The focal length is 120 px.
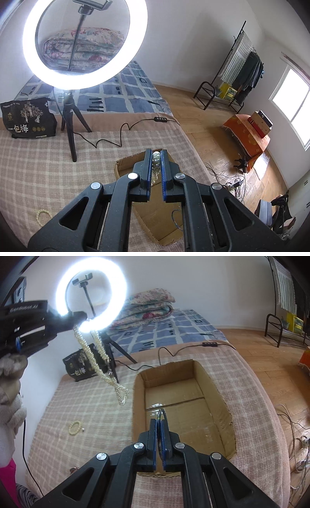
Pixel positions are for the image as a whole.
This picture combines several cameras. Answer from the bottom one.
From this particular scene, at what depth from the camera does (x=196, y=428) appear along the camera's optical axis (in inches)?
9.36

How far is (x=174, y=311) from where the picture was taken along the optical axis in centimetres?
122.1

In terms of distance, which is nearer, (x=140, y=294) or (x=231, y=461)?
(x=231, y=461)

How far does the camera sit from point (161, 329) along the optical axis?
2.600 ft

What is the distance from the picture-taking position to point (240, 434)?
19.7 centimetres

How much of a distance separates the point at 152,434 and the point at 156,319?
3.630 ft

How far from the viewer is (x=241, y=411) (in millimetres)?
229

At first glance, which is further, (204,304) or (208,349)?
(204,304)

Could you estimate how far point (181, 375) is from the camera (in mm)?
337

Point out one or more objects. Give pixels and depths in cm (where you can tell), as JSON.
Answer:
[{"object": "tripod", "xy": [108, 341], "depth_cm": 37.4}, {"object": "necklace", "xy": [100, 364]}, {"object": "box", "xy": [209, 380], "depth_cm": 24.9}, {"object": "cream bead bracelet", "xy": [75, 426]}, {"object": "thin dark bangle", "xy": [162, 413]}]

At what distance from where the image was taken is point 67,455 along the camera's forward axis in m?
0.255

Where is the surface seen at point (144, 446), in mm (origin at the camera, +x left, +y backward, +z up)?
(8, -76, -38)

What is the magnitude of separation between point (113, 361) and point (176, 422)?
1.001ft

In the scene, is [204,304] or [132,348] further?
[204,304]

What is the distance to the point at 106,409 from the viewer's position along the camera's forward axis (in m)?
0.348

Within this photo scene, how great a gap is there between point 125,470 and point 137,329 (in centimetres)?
104.0

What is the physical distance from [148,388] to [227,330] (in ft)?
5.208

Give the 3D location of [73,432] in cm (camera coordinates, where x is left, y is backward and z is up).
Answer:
(27.4, -31.2, -13.8)
